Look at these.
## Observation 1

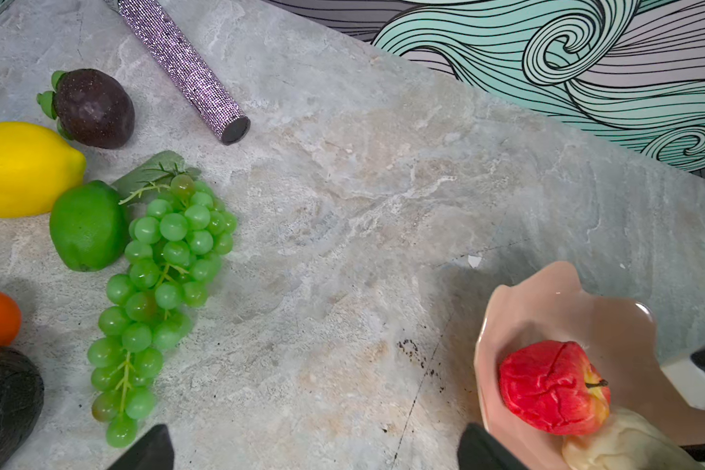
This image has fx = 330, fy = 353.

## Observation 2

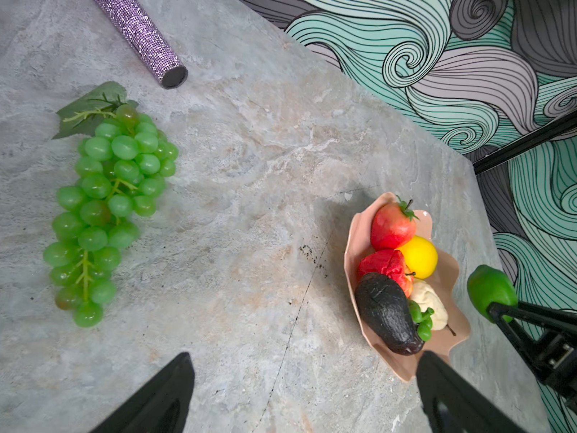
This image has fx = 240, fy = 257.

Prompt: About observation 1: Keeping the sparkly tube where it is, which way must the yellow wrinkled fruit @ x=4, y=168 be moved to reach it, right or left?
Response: right

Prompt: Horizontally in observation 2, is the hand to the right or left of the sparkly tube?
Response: right

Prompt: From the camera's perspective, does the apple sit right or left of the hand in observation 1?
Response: right

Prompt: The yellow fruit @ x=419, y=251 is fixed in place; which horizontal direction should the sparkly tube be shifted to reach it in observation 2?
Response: right

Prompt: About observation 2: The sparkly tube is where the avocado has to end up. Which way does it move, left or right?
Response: left

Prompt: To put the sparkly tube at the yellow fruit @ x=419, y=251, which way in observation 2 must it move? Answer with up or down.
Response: down

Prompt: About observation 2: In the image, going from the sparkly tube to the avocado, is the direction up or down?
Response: down

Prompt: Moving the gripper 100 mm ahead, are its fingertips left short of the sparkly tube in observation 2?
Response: Yep.

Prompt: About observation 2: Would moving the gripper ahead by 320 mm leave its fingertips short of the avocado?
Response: Nope.

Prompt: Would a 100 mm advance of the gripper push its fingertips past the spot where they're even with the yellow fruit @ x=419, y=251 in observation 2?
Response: Nope.

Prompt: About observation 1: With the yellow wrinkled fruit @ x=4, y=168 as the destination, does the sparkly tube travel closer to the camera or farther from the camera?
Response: closer

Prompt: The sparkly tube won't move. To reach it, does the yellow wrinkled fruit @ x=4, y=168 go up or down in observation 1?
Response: up

